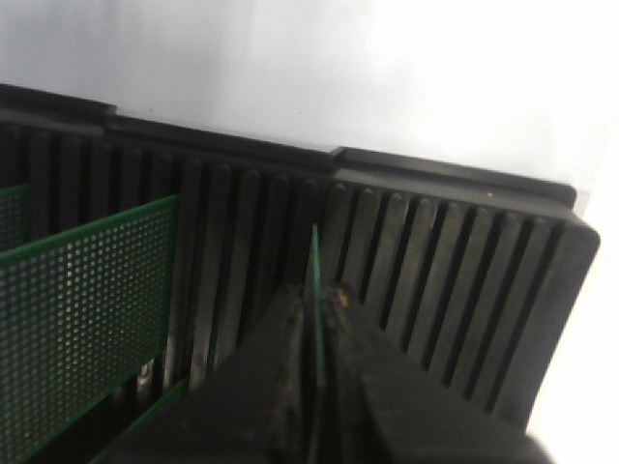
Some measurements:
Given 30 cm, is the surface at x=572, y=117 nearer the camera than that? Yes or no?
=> Yes
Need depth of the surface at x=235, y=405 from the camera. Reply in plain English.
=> Somewhere near 6.6 cm.
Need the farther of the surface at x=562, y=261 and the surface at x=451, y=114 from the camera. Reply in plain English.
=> The surface at x=451, y=114 lies farther out.
